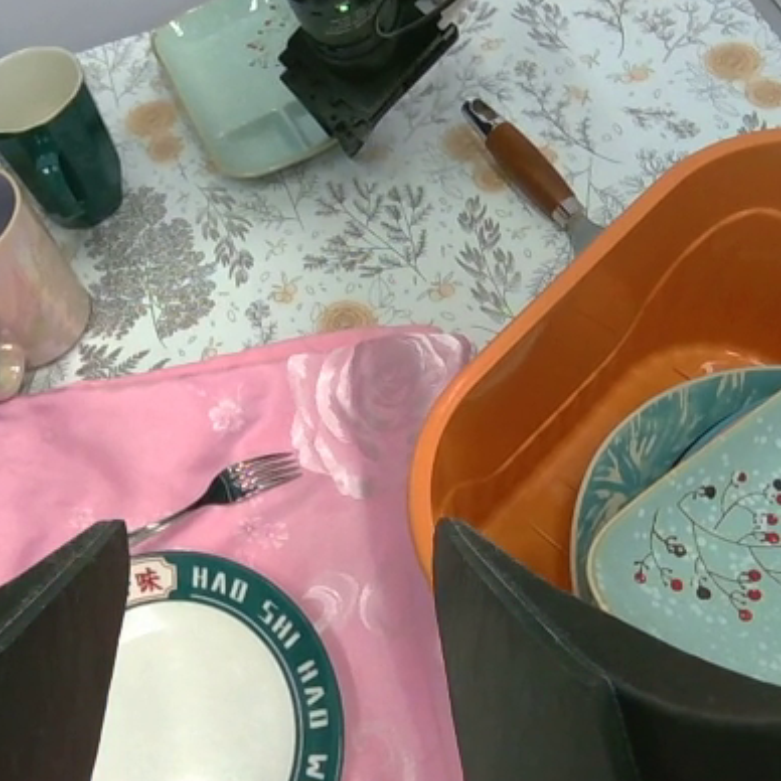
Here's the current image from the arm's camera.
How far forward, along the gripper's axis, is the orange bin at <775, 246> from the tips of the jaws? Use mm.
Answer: 233 mm
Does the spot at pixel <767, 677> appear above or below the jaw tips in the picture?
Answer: below
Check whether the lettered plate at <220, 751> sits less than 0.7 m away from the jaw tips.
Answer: yes
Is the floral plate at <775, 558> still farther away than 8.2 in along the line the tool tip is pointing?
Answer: no
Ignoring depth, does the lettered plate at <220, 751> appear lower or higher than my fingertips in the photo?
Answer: lower
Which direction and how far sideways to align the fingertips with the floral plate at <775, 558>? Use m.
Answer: right: 0.200 m
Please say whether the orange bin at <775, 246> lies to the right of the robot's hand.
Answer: yes
